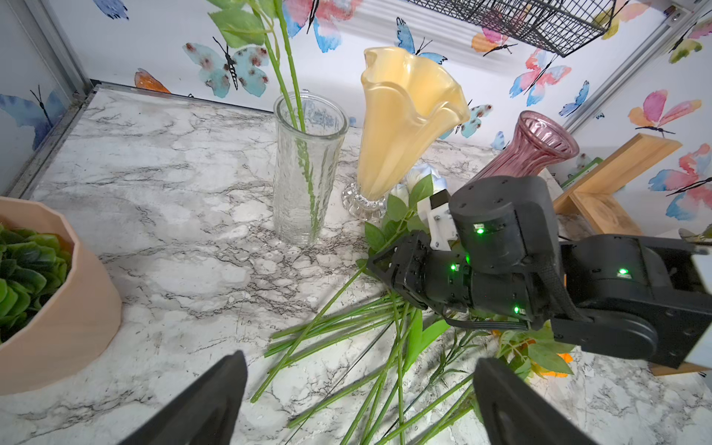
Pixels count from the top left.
How far are the pincers' tips from the tan pot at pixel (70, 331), in cm? Just the number.
27.1

how much do we shift the wrist sideways to center the fingers on the long green rose stem at pixel (416, 418)
(in cm) Just the number. Use signs: + is right.
6.8

Relative to my fingertips, how far to the side is the yellow vase, in cm? Just the number. Use signs: + is right.
8.0

how far do I still have to push forward to be even with the yellow vase
(in cm) Just the number.
33.2

How far does the TCP still need to travel forward to reach the level of the long green rose stem at pixel (416, 418), in cm? Just the number.
10.7

